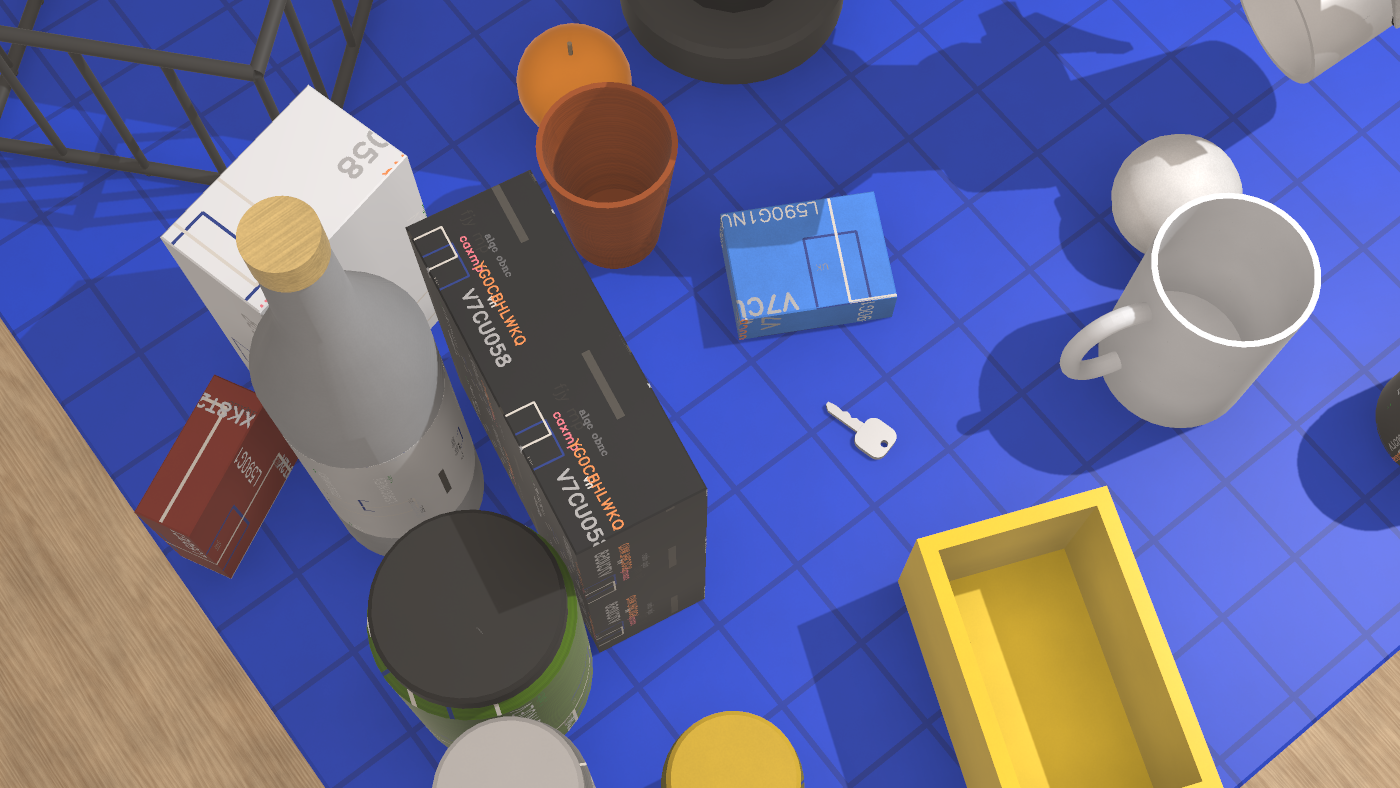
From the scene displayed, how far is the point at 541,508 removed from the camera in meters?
0.756

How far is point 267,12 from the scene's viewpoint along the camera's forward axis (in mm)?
833

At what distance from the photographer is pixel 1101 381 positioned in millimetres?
913

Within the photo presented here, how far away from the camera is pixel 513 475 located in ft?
2.778

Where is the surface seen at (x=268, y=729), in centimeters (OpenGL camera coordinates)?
(-43.7, -34.0, -175.5)

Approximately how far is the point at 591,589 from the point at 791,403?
0.205m

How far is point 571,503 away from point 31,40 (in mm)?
368

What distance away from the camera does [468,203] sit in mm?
739

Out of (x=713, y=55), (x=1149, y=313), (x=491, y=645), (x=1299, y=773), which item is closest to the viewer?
(x=491, y=645)

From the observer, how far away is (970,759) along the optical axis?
2.670ft

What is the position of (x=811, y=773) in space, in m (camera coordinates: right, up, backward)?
(0.054, -0.184, -0.842)

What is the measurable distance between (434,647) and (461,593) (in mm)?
25

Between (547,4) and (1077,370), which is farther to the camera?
(547,4)

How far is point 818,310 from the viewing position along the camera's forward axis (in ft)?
2.950

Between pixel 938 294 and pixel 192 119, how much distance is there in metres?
0.398

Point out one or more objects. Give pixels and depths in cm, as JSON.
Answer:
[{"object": "bottle", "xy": [354, 381], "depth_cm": 68.3}, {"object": "box", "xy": [218, 478], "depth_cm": 80.9}]

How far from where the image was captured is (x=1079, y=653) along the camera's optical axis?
33.85 inches

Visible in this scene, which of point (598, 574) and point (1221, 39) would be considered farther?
point (1221, 39)
